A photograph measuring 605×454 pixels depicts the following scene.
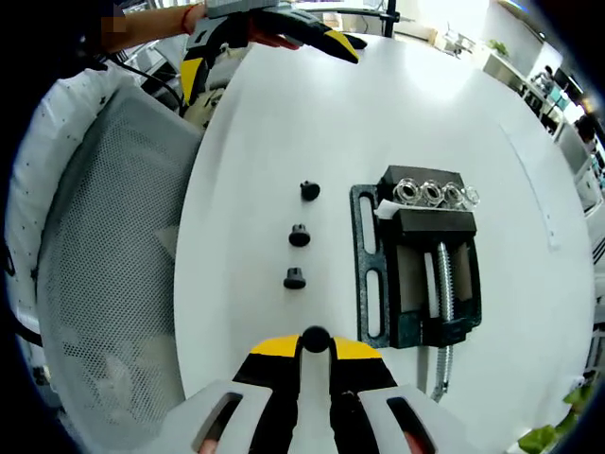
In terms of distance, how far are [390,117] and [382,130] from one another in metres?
0.037

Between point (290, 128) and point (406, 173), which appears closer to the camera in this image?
point (406, 173)

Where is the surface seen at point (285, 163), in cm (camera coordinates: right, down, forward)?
(-2.9, -8.5, 20.6)

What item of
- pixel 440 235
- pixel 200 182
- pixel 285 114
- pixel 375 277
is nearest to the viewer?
pixel 440 235

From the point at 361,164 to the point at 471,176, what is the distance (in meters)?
0.158

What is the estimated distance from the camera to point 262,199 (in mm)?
195

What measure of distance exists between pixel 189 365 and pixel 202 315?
62 millimetres

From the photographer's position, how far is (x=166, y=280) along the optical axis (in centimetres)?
18.8

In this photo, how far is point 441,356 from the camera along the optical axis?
11.5 cm

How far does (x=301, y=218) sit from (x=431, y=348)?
18.0cm

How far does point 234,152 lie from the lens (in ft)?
0.709

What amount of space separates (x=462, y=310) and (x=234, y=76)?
0.521 meters

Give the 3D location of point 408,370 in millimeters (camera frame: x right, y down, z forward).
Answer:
(90, 120, 142)

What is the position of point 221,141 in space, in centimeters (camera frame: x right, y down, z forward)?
(-12.0, -13.3, 22.4)

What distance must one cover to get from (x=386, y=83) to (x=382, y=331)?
373 millimetres

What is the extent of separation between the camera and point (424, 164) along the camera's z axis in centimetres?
19.9

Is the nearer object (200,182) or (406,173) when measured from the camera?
(406,173)

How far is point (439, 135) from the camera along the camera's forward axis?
21.4cm

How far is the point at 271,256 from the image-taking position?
7.00 inches

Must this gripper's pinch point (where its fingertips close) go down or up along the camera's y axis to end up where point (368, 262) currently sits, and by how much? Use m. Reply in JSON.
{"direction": "up", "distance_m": 0.043}

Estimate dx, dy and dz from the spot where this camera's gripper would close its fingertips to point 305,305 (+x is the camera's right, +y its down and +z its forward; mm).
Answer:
(-9, -7, 39)

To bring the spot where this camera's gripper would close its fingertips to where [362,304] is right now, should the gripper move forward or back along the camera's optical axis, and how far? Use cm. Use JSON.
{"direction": "forward", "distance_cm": 3.5}

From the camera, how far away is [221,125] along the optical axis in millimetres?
235

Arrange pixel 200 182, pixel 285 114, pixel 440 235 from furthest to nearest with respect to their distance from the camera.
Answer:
1. pixel 285 114
2. pixel 200 182
3. pixel 440 235

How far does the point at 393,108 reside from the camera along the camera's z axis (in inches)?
9.06

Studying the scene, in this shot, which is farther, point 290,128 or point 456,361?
point 290,128

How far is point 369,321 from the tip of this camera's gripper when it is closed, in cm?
5.5
